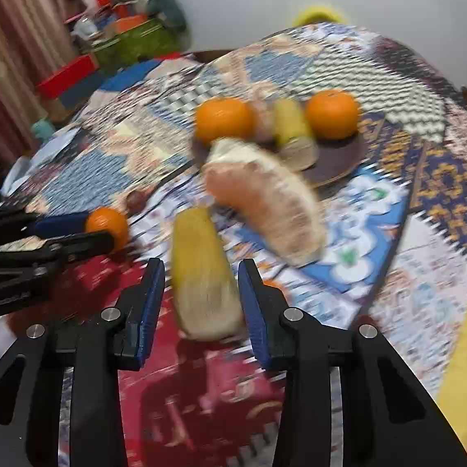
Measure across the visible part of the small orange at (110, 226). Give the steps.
True span ≈ 3.7 cm
Edge pixels: (91, 212), (129, 241)
Span in pixels = √((129 − 91)² + (241 − 212)²) = 48 px
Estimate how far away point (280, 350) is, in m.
0.064
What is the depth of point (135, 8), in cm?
124.7
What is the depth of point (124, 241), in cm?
18.9
